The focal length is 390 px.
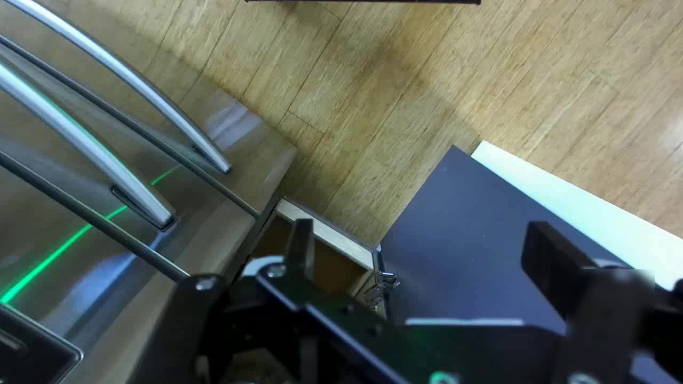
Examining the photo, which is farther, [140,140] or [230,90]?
[230,90]

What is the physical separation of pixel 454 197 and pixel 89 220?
0.745m

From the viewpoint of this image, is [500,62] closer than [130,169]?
No

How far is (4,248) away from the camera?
1.021 ft

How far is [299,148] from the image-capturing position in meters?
1.247

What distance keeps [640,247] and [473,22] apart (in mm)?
833

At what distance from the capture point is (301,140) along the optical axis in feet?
4.066

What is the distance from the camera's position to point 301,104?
1207 mm

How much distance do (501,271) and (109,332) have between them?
1.732 ft

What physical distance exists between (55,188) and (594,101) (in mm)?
1369

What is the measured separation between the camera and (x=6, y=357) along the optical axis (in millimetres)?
284

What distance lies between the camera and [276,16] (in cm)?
113.4

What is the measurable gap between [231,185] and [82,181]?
257mm

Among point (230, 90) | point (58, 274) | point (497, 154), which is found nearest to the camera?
point (58, 274)

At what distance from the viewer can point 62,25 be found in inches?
24.19

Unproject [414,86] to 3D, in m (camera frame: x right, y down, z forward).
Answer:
(0.214, -0.326, 1.194)

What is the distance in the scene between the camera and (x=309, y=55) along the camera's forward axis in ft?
3.824

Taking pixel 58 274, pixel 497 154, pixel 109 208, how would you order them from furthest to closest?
1. pixel 497 154
2. pixel 109 208
3. pixel 58 274

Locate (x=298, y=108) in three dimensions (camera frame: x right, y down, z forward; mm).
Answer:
(-141, -263, 1210)

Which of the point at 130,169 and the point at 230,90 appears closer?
the point at 130,169

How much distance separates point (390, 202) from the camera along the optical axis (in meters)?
1.302

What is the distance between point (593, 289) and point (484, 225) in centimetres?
66.3

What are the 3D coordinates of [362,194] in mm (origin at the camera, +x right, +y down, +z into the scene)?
(61, 5, 1294)
